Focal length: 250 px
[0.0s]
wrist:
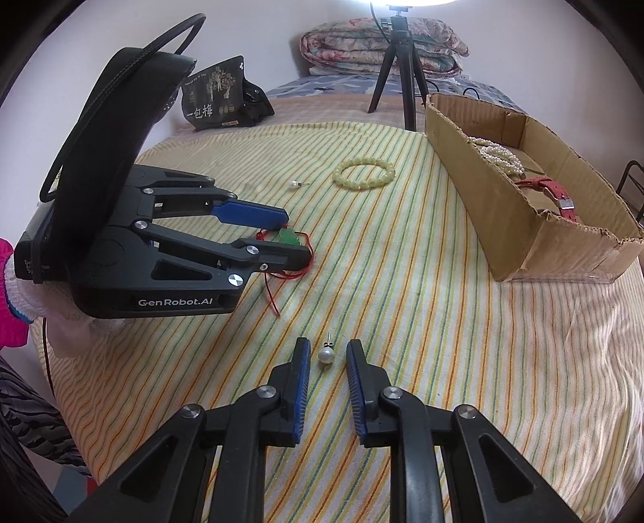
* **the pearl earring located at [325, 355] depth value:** 12.3 cm
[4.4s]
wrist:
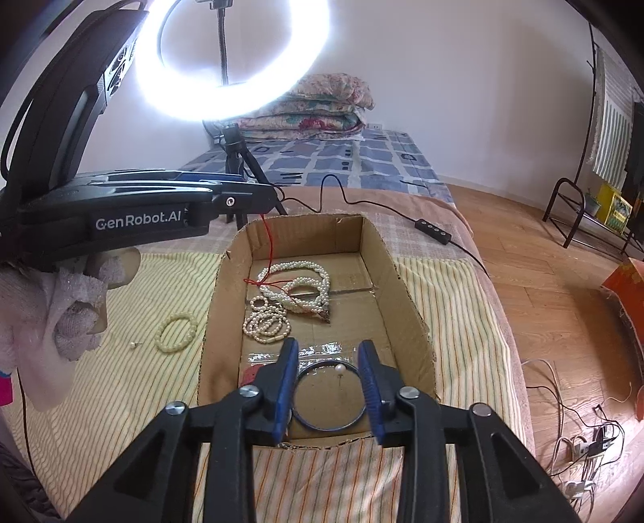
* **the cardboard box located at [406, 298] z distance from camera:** 21.6 cm
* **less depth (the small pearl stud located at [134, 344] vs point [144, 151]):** the small pearl stud located at [134, 344]
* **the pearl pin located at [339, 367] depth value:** 22.4 cm
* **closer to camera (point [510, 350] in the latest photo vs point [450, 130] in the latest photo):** point [510, 350] in the latest photo
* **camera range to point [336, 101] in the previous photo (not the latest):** 43.3 cm
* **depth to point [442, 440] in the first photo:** 6.2 cm
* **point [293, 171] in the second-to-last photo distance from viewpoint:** 24.1 cm
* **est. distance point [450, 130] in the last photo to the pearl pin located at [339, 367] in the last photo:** 163.7 cm
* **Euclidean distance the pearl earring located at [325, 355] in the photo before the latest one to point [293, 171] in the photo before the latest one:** 19.6 cm
